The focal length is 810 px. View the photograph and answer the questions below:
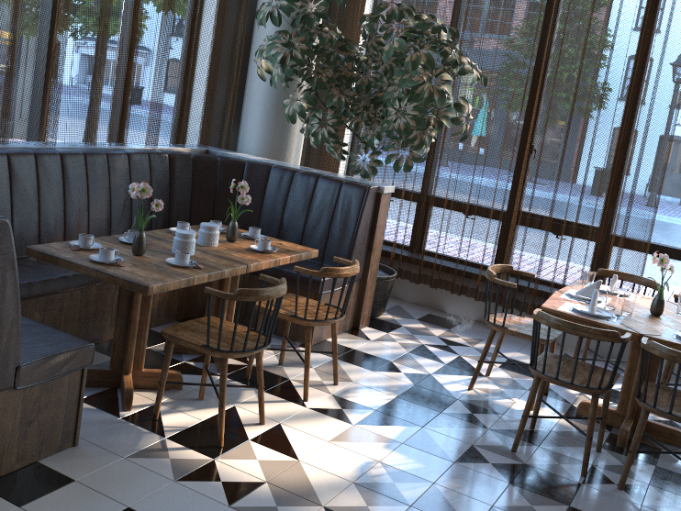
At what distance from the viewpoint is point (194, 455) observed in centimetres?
397

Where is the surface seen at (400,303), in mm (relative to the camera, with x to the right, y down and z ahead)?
(548, 432, 7488)

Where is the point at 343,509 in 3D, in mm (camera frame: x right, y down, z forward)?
(13, 1133, 3716)

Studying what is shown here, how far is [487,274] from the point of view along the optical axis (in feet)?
17.7

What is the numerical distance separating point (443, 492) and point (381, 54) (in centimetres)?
374

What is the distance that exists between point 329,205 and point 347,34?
6.68 ft

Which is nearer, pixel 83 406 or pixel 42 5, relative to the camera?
pixel 83 406

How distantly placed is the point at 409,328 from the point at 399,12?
2540 mm

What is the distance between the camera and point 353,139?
748cm

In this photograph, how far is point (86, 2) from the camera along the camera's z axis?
17.9ft

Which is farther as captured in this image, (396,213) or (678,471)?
(396,213)

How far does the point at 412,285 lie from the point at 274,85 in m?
2.31

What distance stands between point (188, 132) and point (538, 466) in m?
4.00

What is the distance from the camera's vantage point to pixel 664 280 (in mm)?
6785

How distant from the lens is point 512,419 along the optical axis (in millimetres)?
5127

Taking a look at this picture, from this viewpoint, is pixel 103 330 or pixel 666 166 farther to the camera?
pixel 666 166

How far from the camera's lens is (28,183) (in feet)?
16.4

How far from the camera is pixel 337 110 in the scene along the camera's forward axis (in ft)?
20.9

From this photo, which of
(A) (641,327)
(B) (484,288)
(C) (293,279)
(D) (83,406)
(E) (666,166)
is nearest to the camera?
(D) (83,406)

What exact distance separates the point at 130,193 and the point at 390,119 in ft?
7.63

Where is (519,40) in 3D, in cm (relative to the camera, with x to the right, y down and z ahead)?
(149, -179, 672)

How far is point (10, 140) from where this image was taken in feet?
17.1

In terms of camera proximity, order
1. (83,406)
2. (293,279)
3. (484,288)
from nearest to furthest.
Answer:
(83,406)
(293,279)
(484,288)
